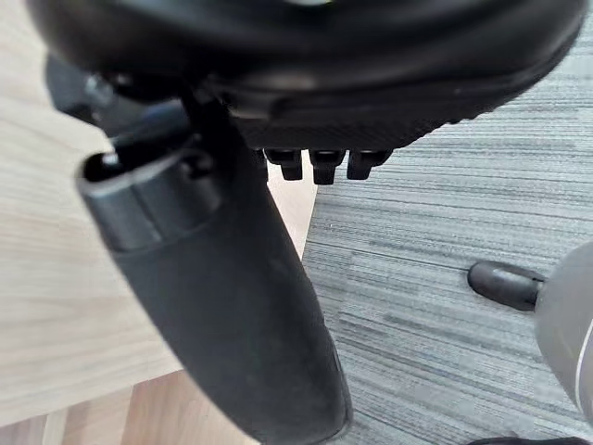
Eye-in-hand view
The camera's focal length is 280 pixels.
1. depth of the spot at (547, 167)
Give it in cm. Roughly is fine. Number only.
50
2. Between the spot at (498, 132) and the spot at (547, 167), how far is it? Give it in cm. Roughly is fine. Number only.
11
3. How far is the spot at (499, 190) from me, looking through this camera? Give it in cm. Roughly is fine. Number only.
53
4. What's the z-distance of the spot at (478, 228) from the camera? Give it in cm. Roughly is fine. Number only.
53
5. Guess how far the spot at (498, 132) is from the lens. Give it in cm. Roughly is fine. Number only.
55
